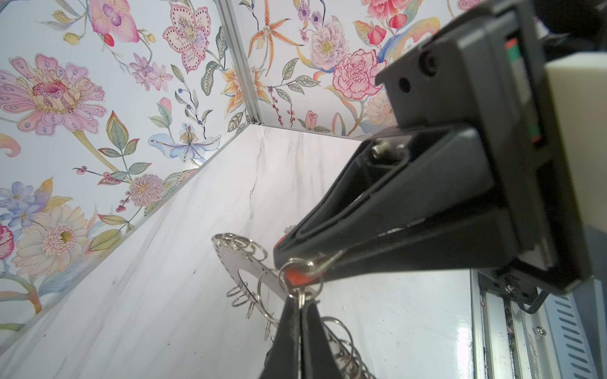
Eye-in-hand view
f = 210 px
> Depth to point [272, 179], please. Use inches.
Close to 23.5 inches.
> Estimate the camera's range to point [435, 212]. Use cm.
Depth: 6.9 centimetres.
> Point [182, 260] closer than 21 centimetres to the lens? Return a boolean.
False
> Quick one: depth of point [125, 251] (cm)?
Close to 49.9 centimetres.
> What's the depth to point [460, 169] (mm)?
65 millimetres, roughly.
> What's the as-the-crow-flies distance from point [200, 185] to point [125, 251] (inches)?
It's about 8.8 inches.
